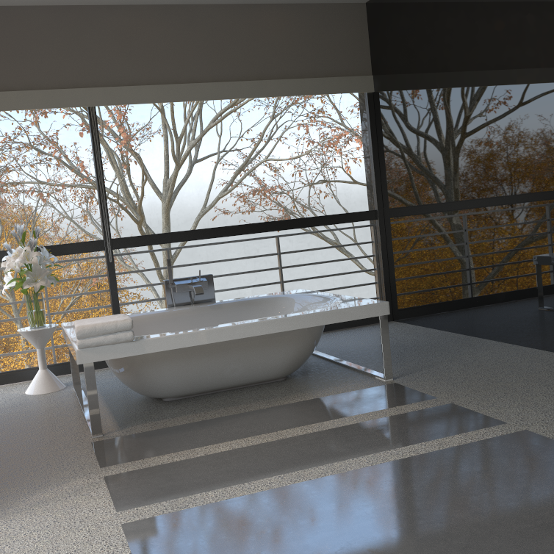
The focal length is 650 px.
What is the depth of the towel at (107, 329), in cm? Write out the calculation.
Edge pixels: (75, 334), (132, 327)
Actual span ≈ 33.1 cm
Span in the image = √((132 − 75)² + (334 − 327)²) = 57 px
Distance from the camera = focal length × actual span / span in the image = 650 × 33.1 / 57 = 377.5 cm
